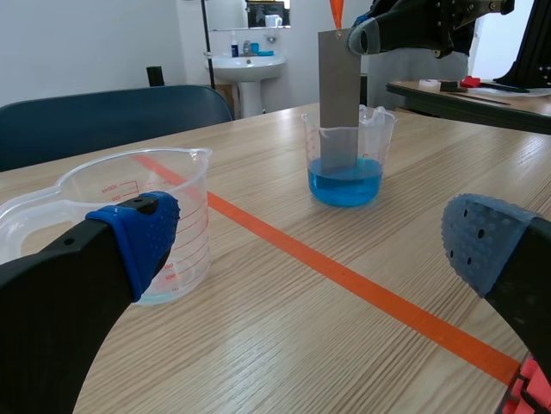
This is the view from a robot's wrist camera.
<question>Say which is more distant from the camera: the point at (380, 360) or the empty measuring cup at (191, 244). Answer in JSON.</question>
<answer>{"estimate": "empty measuring cup at (191, 244)"}</answer>
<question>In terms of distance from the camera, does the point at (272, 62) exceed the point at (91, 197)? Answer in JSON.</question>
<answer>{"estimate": true}</answer>
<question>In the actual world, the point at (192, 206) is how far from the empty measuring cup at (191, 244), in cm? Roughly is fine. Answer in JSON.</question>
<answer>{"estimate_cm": 3}</answer>
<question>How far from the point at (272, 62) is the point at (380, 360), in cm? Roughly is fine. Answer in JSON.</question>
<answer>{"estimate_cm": 239}</answer>
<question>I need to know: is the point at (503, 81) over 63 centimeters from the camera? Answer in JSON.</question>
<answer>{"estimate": true}</answer>
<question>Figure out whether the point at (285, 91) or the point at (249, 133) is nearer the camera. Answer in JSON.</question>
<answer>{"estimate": "point at (249, 133)"}</answer>
